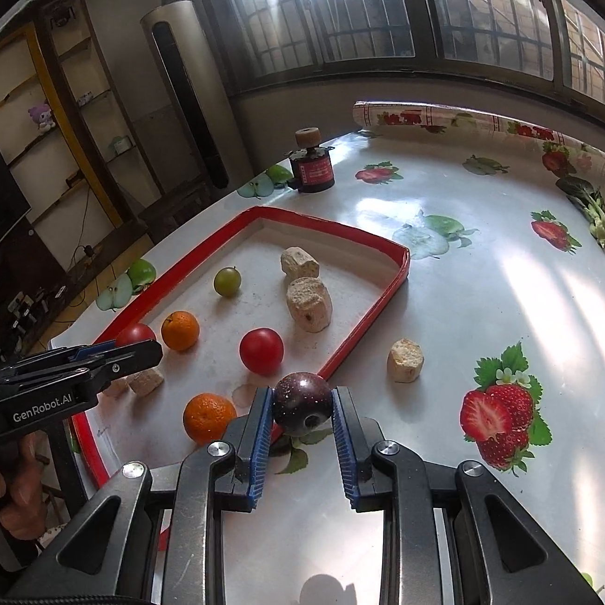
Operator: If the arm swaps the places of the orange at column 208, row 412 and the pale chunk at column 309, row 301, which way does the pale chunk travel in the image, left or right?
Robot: left
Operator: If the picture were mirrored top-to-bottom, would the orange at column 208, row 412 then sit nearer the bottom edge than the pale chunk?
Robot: no
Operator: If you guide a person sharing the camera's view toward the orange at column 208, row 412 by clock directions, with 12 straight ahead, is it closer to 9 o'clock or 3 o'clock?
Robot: 9 o'clock
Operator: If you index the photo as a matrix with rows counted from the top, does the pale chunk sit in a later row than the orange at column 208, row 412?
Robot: no
